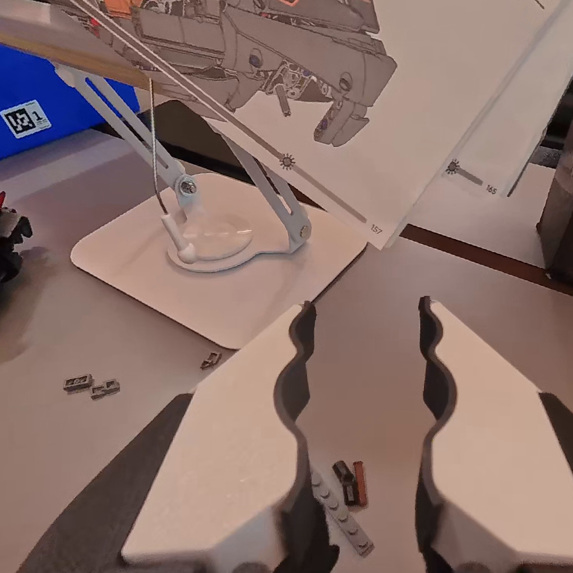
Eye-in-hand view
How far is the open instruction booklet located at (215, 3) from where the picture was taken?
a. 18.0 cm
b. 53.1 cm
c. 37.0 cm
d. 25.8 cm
a. 18.0 cm

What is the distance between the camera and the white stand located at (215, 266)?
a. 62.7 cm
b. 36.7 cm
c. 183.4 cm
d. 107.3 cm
b. 36.7 cm

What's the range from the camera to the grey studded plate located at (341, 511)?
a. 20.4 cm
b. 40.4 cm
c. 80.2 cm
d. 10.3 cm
a. 20.4 cm

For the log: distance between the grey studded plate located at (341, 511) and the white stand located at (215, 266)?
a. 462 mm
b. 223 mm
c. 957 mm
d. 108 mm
b. 223 mm

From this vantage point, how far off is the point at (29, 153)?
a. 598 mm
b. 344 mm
a. 598 mm

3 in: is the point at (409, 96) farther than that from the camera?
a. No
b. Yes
b. Yes

